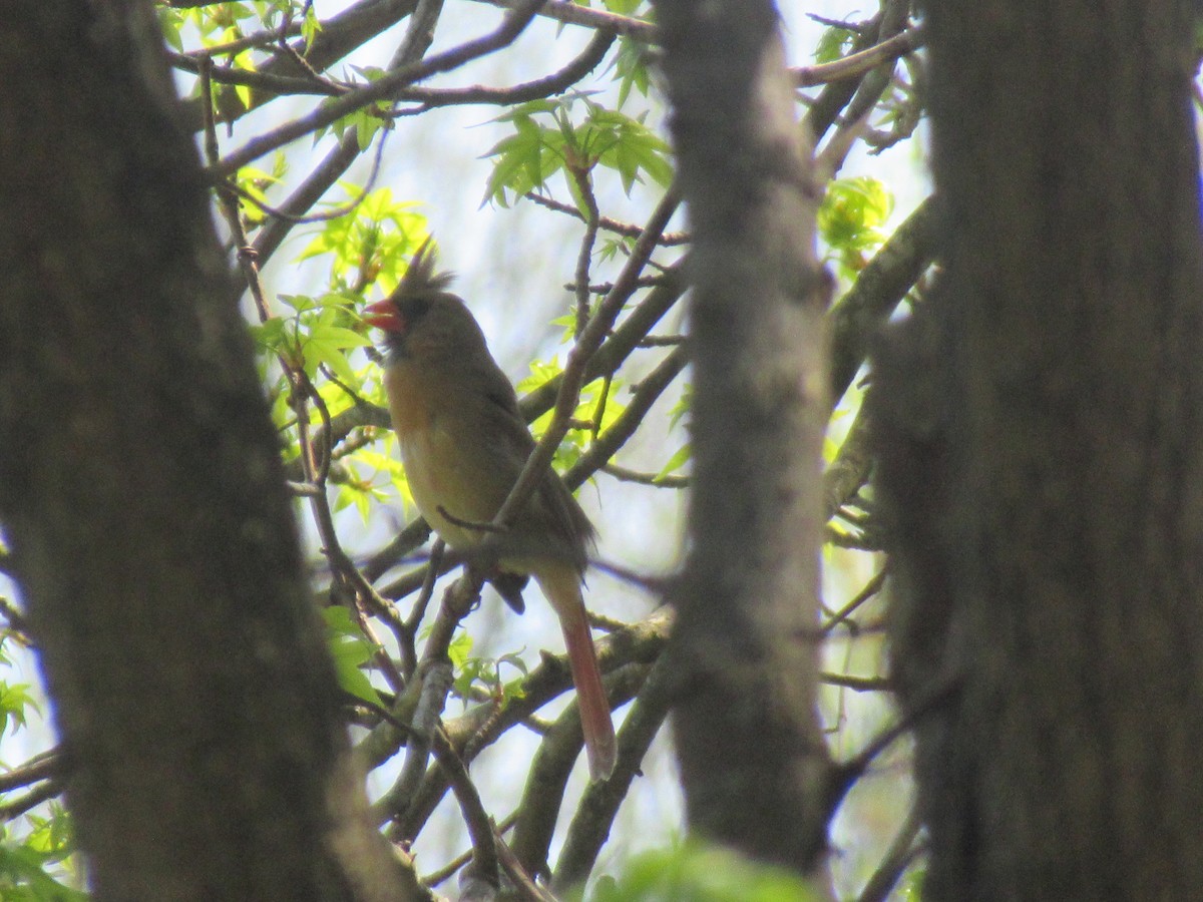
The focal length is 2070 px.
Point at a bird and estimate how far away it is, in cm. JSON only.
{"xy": [483, 469], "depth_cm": 83.8}
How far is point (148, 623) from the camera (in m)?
0.39
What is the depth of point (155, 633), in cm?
39.4
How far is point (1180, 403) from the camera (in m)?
0.39
